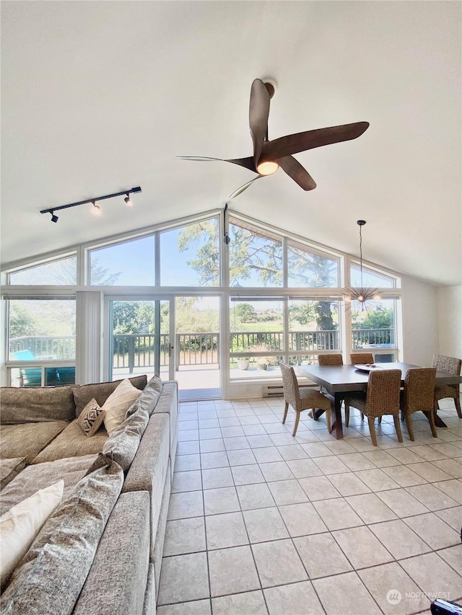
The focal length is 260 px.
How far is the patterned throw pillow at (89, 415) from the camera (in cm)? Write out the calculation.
Opposite edges: (100, 407), (83, 433)
Actual size ≈ 28.3 cm
Size in the image = √((100 - 83)² + (433 - 407)²) = 31 px
Depth = focal length · actual size / size in the image = 260 · 28.3 / 31 = 237.4 cm
